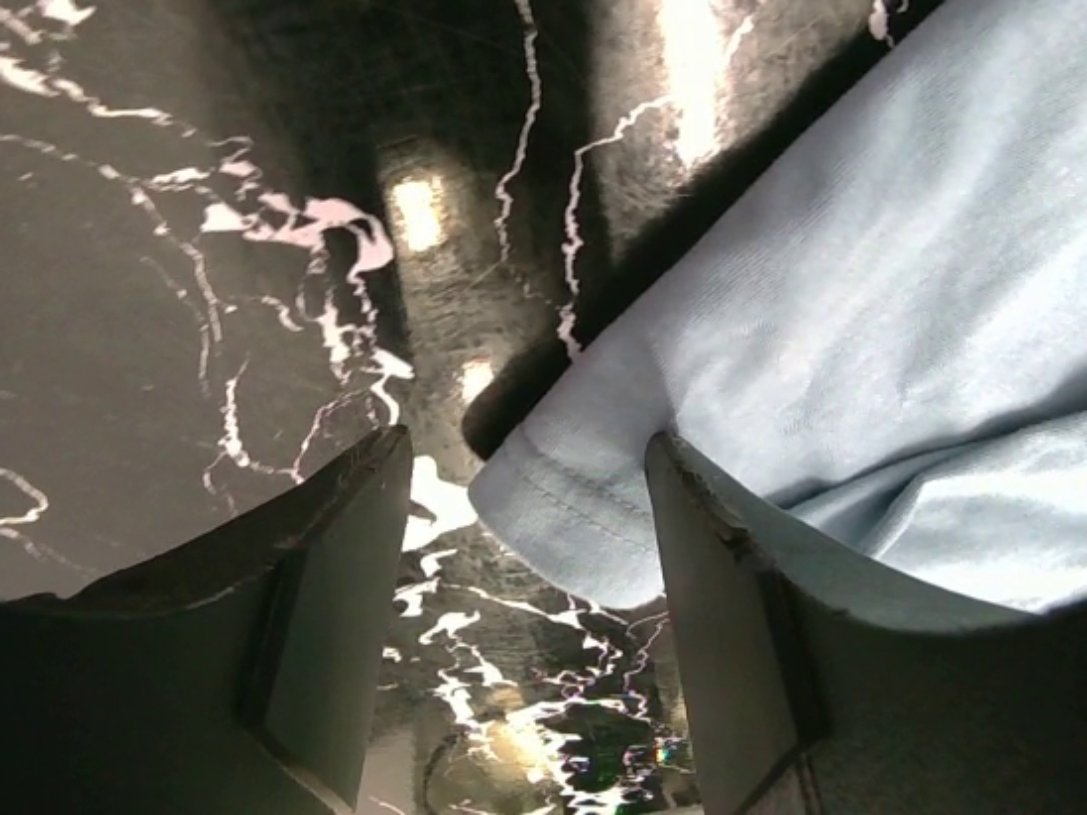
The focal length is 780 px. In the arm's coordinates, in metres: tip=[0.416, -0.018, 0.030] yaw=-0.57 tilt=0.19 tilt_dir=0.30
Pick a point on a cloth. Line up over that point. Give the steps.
Cloth: at (913, 340)
Spot straight below the gripper: (521, 399)
Gap right in the picture ≈ 0.078 m
Gap up in the picture ≈ 0.014 m
Picture right, in the arm's axes = (cos(yaw), sin(yaw)) = (cos(-0.57), sin(-0.57)) = (0.842, -0.540)
Picture up, in the arm's axes = (-sin(yaw), cos(yaw)) = (0.540, 0.842)
Move = gap right × picture right + gap up × picture up = 0.078 × (0.842, -0.540) + 0.014 × (0.540, 0.842) = (0.073, -0.030) m
Target = tip + move = (0.416, -0.018) + (0.073, -0.030) = (0.489, -0.048) m
Length of the move = √(0.073² + (-0.030)²) = 0.079 m
Lined up already (within 0.02 m)? 0.079 ≥ 0.02, so no
